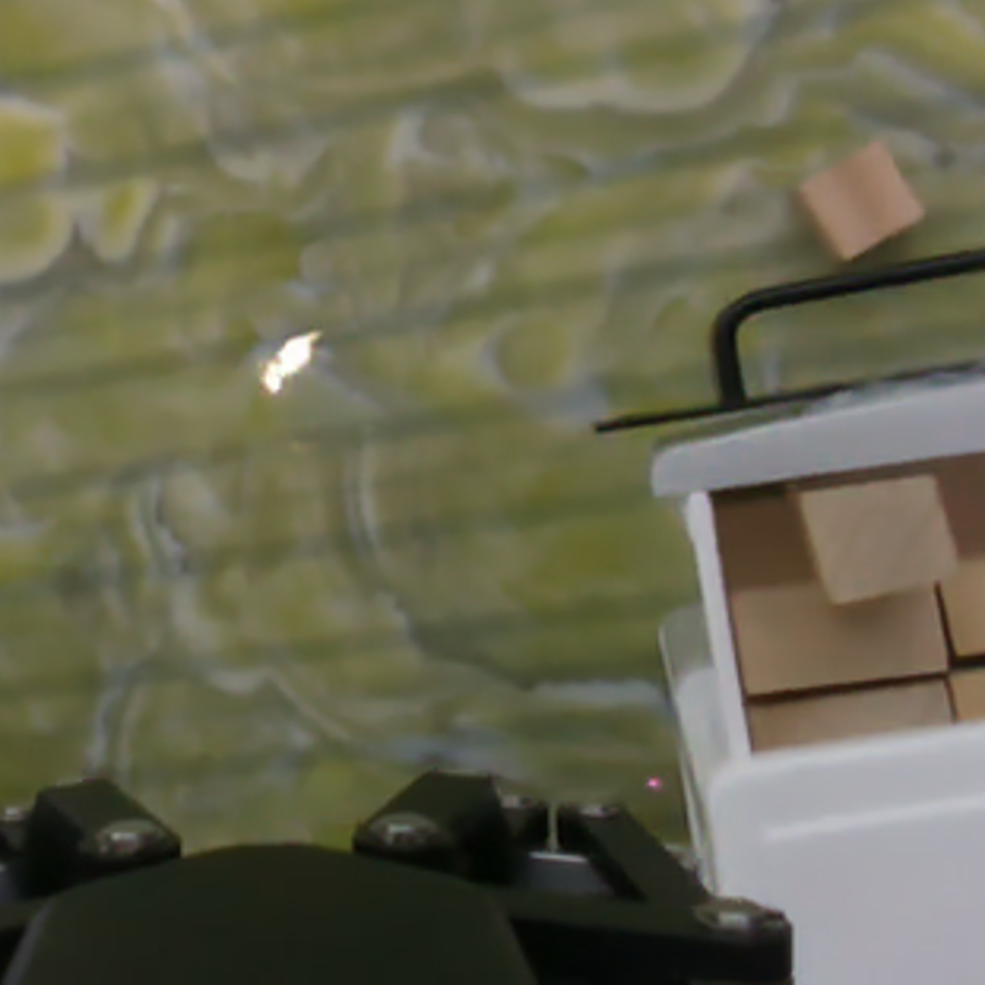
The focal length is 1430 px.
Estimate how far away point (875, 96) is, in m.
0.504
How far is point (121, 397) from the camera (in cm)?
56.4
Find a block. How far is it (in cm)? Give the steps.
Pixel: (878, 540)
Edge pixels: (808, 550), (944, 519)
Apparent size = sqrt((944 - 808)^2 + (550 - 519)^2) = 139 px
Physical size: about 3.1 cm
Depth = focal length * physical size / apparent size = 1430 * 3.1 / 139 = 31.9 cm
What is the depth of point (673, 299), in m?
0.521
